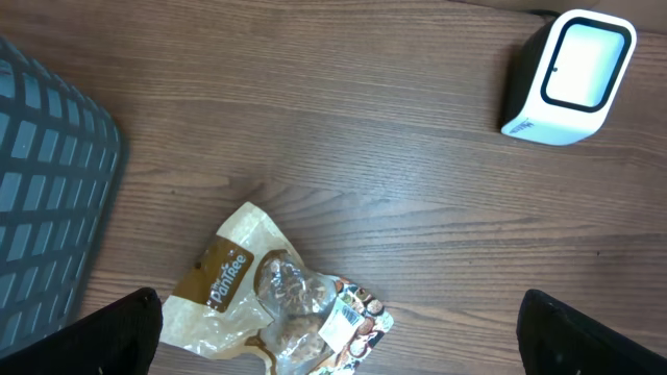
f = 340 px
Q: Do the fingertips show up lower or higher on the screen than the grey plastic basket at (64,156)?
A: Lower
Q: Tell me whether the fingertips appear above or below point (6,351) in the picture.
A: Above
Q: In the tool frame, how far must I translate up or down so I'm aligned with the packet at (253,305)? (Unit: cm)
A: Down 19.3 centimeters
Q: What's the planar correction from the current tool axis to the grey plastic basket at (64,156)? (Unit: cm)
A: Left 22.0 centimeters, down 2.4 centimeters
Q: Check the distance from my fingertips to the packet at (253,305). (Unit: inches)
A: Roughly 11.3 inches
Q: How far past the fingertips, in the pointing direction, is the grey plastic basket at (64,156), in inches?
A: Roughly 7.3 inches
